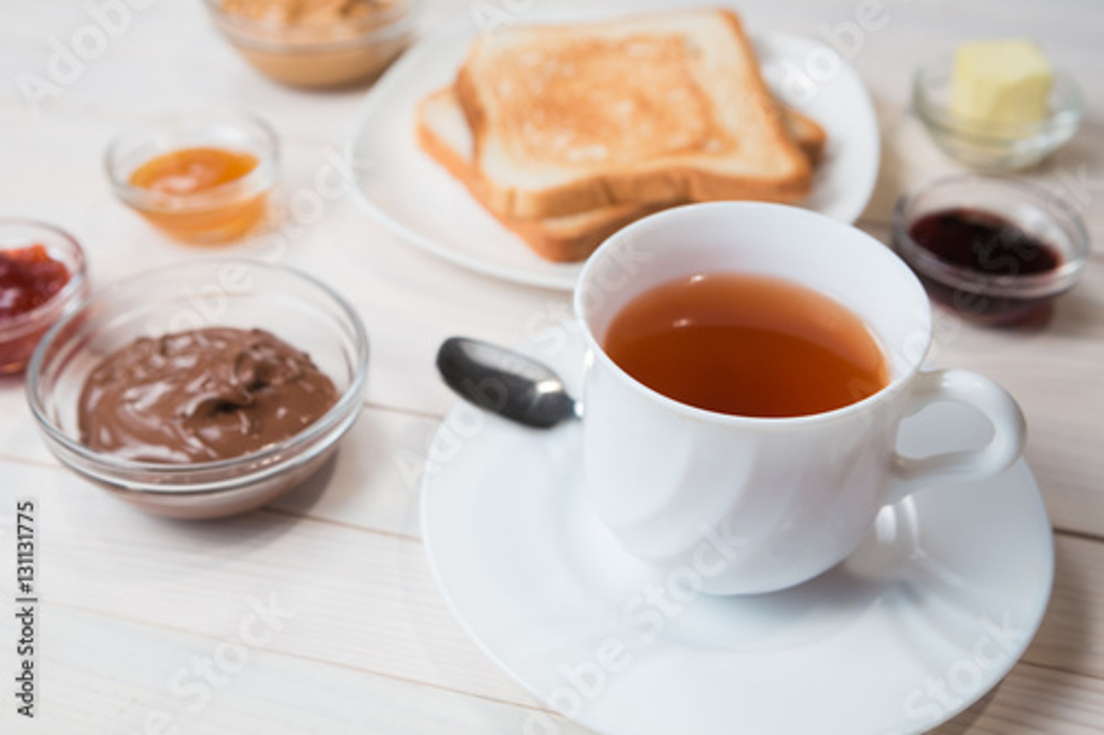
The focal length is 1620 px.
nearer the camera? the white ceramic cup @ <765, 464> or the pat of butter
The white ceramic cup is the nearer one.
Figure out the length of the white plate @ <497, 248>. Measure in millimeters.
Roughly 184 mm at its longest.
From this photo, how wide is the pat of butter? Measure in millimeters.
35 mm
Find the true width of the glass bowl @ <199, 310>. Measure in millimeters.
I'd put it at 103 mm.
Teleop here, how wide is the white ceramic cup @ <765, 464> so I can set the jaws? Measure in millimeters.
I'd put it at 95 mm.
